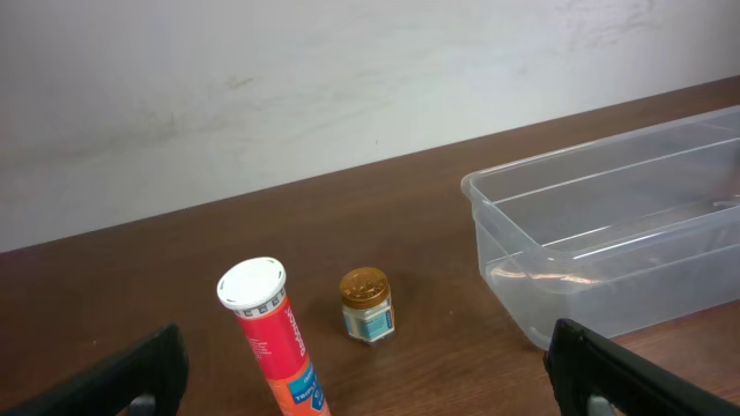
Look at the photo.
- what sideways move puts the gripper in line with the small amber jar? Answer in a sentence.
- The left/right displacement of the small amber jar relative to the tool tip is 0.5 centimetres to the left.
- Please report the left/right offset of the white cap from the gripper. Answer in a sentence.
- The left/right gap between the gripper fingers and the white cap measures 5.5 centimetres to the left.
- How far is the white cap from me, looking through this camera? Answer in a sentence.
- The photo places the white cap at a depth of 17.8 centimetres.
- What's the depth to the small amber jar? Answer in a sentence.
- From the lens, the small amber jar is about 29.2 centimetres away.
